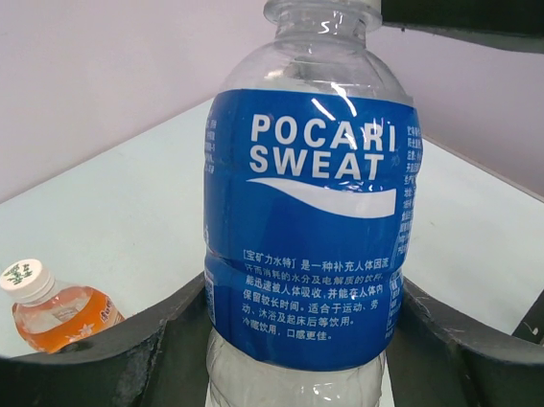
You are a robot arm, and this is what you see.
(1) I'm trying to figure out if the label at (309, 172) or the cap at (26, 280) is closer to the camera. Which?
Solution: The label
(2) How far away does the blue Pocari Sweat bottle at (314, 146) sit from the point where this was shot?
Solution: 8.4 centimetres
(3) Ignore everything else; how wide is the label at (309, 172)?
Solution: 5.6 centimetres
